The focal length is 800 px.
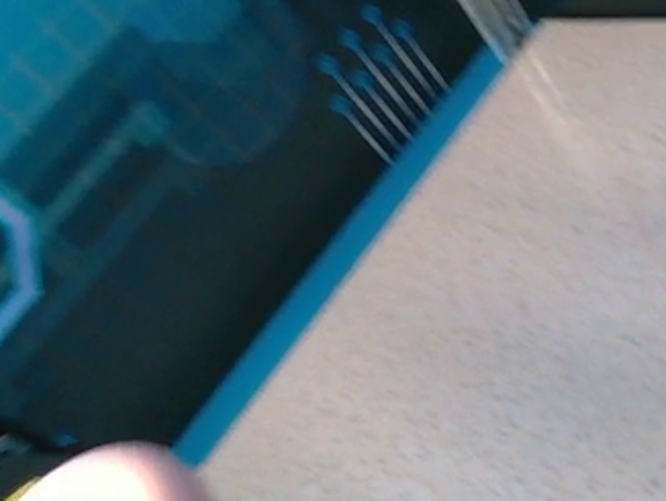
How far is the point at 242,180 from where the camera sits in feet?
2.657

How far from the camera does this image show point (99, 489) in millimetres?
153

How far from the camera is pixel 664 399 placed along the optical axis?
499mm

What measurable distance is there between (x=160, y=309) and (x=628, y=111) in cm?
47.6

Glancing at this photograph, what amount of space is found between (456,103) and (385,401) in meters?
0.390

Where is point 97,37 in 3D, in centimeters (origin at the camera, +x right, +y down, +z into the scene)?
(-20.1, -18.2, 71.3)

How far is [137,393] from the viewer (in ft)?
2.624

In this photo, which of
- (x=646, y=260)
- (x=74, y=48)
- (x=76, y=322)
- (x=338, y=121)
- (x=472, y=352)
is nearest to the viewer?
(x=646, y=260)

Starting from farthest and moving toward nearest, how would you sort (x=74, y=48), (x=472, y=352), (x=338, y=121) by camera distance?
(x=338, y=121) > (x=74, y=48) > (x=472, y=352)

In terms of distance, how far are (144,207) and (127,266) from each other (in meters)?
0.058

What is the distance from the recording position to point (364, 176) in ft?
2.898

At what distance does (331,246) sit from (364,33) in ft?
0.745

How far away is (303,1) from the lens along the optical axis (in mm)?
803

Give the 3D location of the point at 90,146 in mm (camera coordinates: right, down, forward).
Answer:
(-211, -91, 730)

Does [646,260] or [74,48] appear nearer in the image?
[646,260]

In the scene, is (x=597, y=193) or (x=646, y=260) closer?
(x=646, y=260)

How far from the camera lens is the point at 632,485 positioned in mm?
477

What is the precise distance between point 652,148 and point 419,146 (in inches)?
11.66

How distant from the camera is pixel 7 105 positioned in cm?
68.9

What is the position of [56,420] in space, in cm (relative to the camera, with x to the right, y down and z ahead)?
(-25.4, 15.8, 76.4)

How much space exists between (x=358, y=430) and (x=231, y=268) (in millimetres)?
242

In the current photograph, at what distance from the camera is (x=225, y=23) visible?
0.768m

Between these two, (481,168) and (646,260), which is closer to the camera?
(646,260)
